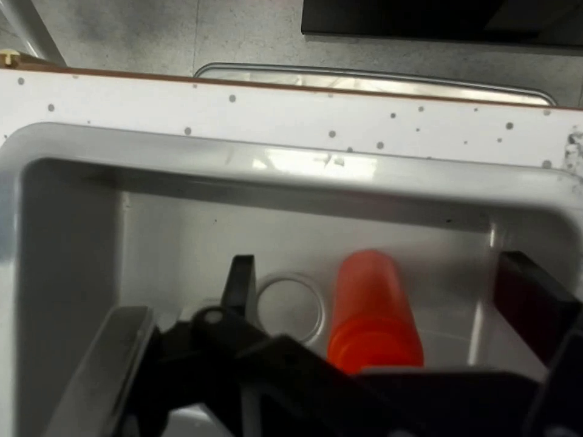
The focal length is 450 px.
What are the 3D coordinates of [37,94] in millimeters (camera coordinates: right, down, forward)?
(-102, -50, 182)

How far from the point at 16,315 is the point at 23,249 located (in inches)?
1.18

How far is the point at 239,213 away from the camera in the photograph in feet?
0.740

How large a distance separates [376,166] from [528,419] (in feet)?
0.316

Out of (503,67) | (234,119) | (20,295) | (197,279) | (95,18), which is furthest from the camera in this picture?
(95,18)

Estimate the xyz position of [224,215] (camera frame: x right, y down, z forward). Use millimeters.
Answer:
(-34, -2, 228)

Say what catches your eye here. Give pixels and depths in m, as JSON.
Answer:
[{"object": "red sauce bottle", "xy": [374, 309], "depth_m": 0.142}, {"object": "grey sink", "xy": [170, 150], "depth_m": 0.171}]

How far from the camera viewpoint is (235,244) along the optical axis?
0.745ft

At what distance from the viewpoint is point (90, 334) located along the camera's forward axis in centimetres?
24.2

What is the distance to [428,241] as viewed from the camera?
20.7 cm

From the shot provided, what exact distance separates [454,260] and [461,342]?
0.038 meters

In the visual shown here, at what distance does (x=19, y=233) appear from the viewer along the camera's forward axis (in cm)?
19.6

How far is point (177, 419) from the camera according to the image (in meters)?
0.230

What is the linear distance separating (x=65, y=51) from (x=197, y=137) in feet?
2.468

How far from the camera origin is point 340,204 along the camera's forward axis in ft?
0.699

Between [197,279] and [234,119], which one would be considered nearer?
[234,119]

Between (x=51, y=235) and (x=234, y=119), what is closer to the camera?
(x=234, y=119)

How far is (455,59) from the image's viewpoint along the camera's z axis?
66.4cm
